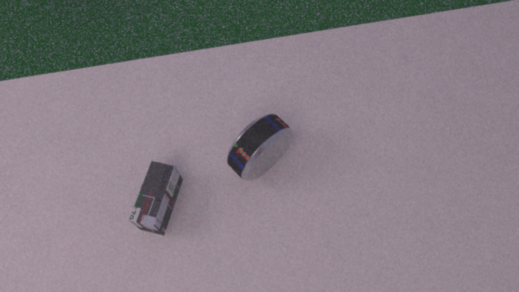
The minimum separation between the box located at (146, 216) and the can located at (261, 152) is 6.0cm.
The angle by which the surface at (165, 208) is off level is 89 degrees.
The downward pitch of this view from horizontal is 65 degrees.
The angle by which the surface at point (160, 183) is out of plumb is 90 degrees.
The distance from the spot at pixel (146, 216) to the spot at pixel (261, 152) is 14.7cm.
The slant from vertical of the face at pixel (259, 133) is 88 degrees.
